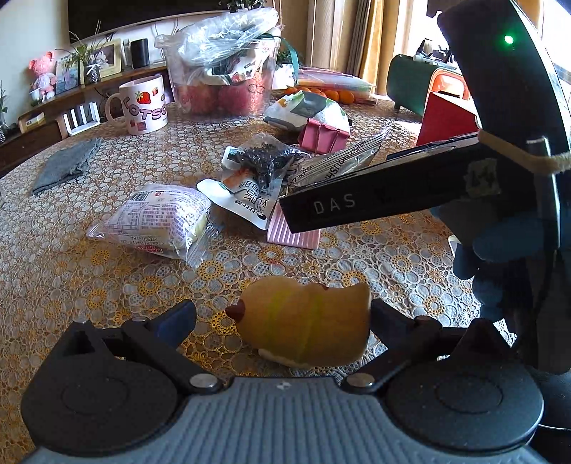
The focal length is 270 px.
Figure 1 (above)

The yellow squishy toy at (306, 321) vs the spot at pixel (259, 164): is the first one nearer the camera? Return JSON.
{"estimate": true}
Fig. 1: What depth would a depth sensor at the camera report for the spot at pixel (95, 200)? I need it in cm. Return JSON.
{"estimate_cm": 25.8}
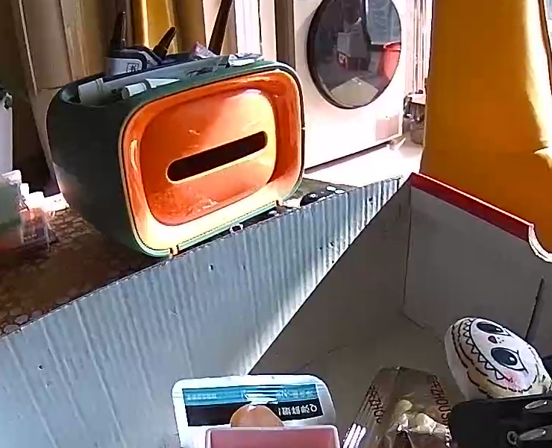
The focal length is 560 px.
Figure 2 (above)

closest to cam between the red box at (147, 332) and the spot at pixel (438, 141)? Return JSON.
{"estimate": "red box at (147, 332)"}
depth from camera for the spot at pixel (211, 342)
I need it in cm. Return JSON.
{"estimate_cm": 28.3}
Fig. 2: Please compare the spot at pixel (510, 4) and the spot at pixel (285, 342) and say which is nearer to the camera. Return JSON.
{"estimate": "spot at pixel (285, 342)"}
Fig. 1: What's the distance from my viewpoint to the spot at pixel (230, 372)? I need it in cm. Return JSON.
{"estimate_cm": 14.1}
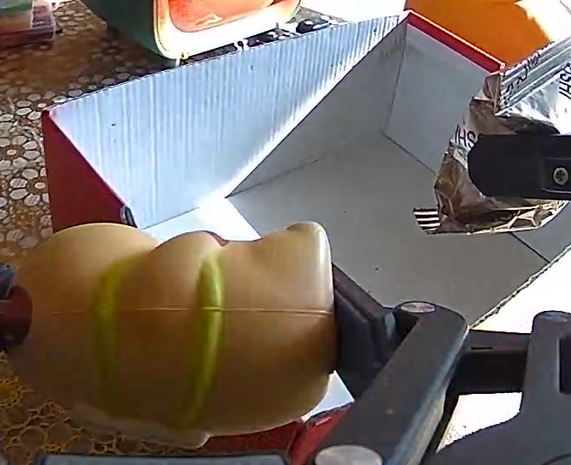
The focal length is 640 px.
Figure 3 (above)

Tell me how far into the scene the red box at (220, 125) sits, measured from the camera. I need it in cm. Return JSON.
{"estimate_cm": 38.7}
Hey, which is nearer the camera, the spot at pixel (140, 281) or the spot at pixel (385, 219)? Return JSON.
{"estimate": "spot at pixel (140, 281)"}
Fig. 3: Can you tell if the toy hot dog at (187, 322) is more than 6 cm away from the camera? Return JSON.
{"estimate": true}
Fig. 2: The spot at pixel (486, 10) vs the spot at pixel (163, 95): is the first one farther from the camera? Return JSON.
{"estimate": true}
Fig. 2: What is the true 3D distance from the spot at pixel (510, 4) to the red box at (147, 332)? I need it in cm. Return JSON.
{"estimate_cm": 56.4}
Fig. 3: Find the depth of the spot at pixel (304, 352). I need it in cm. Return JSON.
{"estimate_cm": 11.6}
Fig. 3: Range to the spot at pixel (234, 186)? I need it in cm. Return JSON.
{"estimate_cm": 42.8}
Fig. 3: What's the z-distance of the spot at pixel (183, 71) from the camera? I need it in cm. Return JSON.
{"estimate_cm": 34.3}
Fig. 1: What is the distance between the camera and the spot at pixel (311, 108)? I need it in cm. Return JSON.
{"estimate_cm": 34.1}
